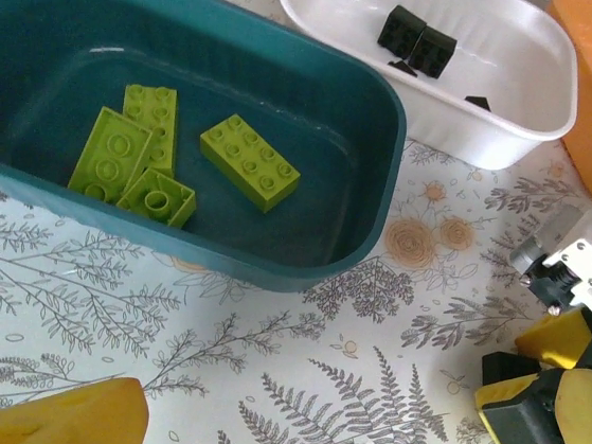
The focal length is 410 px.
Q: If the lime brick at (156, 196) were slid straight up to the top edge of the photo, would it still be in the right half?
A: no
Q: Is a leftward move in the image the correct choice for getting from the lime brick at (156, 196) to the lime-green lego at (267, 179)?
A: no
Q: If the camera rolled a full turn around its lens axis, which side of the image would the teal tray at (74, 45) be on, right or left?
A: left
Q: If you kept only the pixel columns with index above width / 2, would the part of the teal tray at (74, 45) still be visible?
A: no
